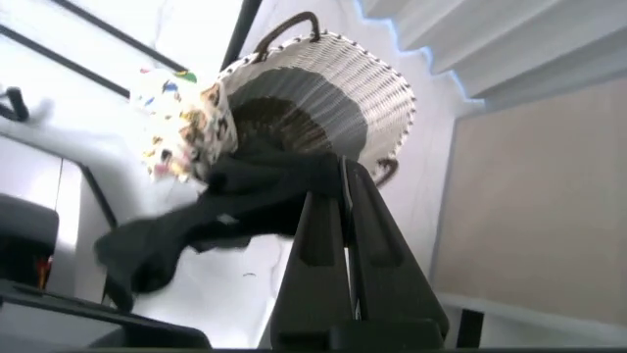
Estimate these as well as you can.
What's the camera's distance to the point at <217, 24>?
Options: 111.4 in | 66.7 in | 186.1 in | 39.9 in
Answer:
39.9 in
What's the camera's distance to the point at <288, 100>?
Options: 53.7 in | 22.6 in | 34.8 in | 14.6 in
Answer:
34.8 in
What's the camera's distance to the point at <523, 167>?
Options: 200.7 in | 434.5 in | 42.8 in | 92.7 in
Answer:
42.8 in
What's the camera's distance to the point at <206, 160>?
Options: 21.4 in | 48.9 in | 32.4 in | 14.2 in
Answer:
21.4 in
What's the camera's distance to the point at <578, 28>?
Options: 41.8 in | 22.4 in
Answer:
41.8 in
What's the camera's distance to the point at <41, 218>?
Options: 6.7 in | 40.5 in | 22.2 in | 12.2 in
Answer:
22.2 in
